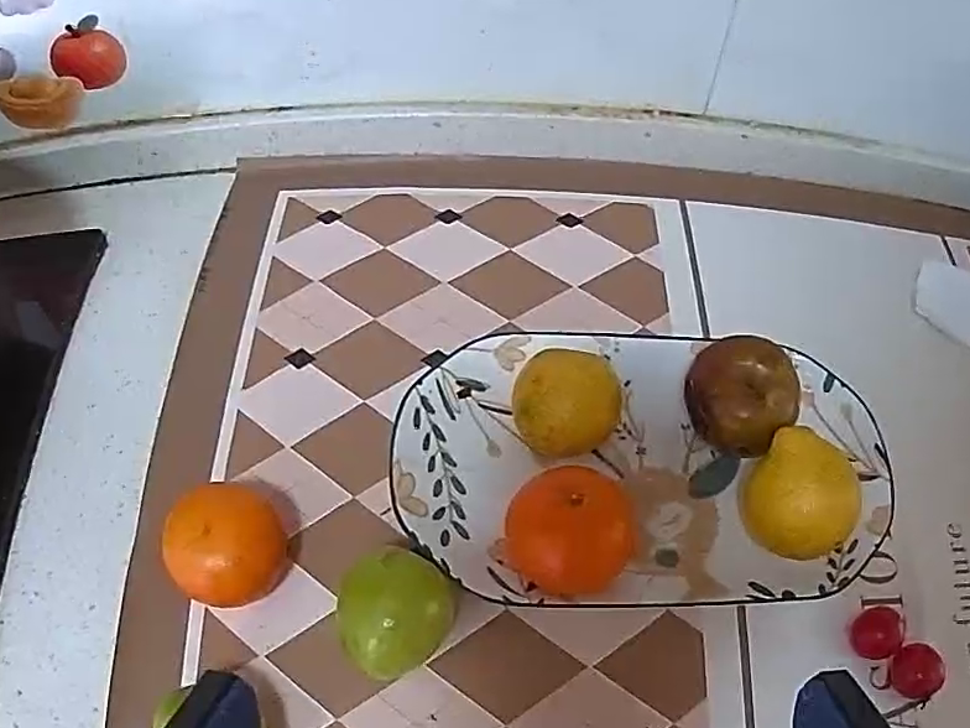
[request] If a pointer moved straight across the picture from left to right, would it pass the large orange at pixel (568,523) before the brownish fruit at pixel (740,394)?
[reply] yes
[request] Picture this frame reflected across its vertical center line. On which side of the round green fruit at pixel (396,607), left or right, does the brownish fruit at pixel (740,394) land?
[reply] left
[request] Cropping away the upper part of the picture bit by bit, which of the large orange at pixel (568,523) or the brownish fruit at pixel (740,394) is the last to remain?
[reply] the large orange
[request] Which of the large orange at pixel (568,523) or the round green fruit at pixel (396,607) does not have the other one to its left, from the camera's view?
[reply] the round green fruit
